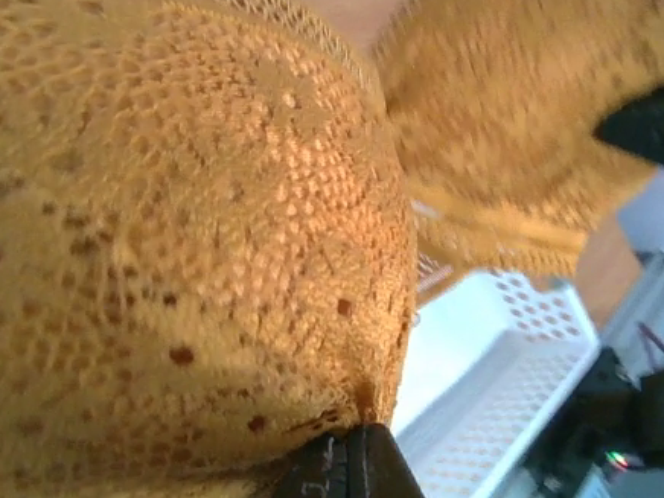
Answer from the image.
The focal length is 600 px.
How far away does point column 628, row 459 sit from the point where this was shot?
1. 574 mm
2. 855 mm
1

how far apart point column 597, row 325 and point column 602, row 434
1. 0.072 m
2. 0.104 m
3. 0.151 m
3

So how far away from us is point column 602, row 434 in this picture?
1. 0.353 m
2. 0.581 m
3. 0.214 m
2

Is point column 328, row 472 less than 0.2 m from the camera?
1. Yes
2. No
1

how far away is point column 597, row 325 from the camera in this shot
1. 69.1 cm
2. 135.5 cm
1

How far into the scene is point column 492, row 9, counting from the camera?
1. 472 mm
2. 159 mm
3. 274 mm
2

